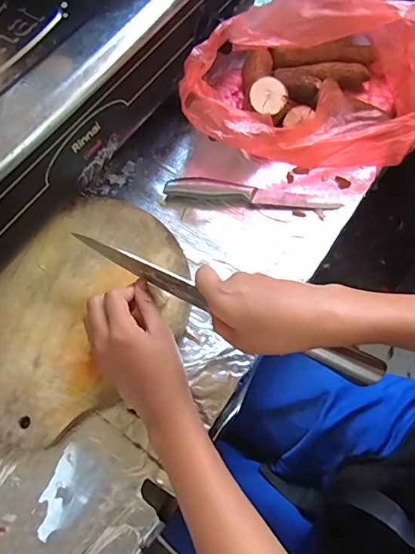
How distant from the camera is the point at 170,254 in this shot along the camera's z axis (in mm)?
518

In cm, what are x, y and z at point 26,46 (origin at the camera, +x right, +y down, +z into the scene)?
(-17.9, -22.8, 44.3)

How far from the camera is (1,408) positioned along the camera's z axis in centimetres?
45.8

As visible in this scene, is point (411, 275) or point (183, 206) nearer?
point (183, 206)

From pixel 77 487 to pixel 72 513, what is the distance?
2.2cm

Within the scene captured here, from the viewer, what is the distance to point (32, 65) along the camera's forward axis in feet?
1.421

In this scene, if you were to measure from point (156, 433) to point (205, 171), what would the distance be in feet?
1.059

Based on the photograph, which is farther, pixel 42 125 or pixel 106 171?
pixel 106 171

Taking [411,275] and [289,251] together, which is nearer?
[289,251]

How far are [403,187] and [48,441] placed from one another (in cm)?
110.8

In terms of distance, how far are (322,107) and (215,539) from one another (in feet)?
1.475

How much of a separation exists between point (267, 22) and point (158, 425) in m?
0.463

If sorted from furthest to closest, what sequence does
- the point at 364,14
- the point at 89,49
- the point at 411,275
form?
the point at 411,275, the point at 364,14, the point at 89,49

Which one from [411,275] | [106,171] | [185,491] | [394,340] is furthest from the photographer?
[411,275]

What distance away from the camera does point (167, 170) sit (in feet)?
1.897

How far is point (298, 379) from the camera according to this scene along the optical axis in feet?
1.711

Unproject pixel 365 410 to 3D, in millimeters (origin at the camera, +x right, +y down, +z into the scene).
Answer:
(173, 145, 499)

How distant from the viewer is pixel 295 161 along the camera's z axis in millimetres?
539

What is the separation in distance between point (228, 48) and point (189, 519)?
1.692 feet

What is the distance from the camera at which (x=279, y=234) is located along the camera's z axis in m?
0.543

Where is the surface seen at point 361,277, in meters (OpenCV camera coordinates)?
(0.388, 0.001, 1.123)

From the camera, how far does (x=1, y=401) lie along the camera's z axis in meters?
0.461

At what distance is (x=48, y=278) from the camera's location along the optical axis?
1.671 ft
